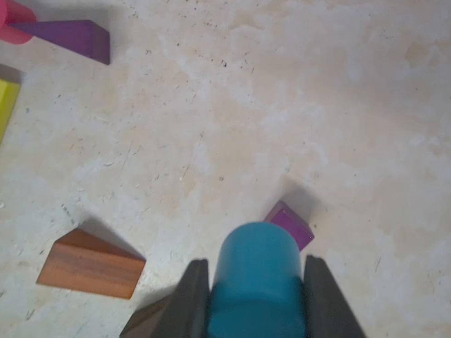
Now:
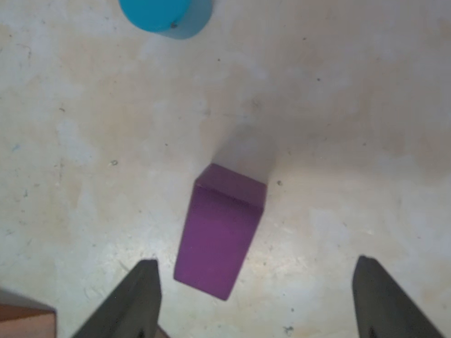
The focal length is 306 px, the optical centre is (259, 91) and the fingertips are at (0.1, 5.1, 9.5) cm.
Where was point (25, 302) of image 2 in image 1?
[128, 248]
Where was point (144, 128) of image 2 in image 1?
[246, 165]
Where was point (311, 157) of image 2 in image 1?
[338, 218]
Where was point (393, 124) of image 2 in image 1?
[388, 214]
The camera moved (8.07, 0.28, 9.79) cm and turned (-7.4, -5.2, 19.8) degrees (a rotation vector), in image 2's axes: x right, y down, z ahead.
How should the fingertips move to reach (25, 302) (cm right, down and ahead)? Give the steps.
Match in image 1: (128, 248)
Lens distortion: small
With the camera's turn undone = (128, 248) rotated by (7.4, 5.2, -19.8) degrees = (215, 225)
Parallax in x = 215 - 25 = 190 px
Pixels from centre = 215 - 259 = -44 px
Depth = (focal length * move right - pixels from centre * move ahead) / parallax = (306 * 8.07 - (-44) * 9.79) / 190 = (2469.42 - (-430.76)) / 190 = 2900.18 / 190 = 15.3 cm
Right of the camera: about -11.7 cm
Down from the camera: about 9.8 cm
Offset = (right, down, depth) - fingertips = (-11.7, 9.8, 15.3) - (0.1, 5.1, 9.5) = (-11.8, 4.7, 5.8) cm
Would closing now pinch that exact spot? no
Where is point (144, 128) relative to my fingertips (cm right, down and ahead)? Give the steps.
Match in image 1: (246, 165)
Lens distortion: small
With the camera's turn undone = (246, 165) rotated by (7.4, 5.2, -19.8) degrees = (292, 120)
Parallax in x = 292 - 144 = 148 px
Pixels from centre = 292 - 259 = 33 px
Depth = (focal length * move right - pixels from centre * move ahead) / parallax = (306 * 8.07 - 33 * 9.79) / 148 = (2469.42 - 323.07) / 148 = 2146.35 / 148 = 14.5 cm
Right of the camera: about -5.5 cm
Down from the camera: about 1.6 cm
Offset = (right, down, depth) - fingertips = (-5.5, 1.6, 14.5) - (0.1, 5.1, 9.5) = (-5.6, -3.5, 5.0) cm
Would closing now pinch that exact spot? no
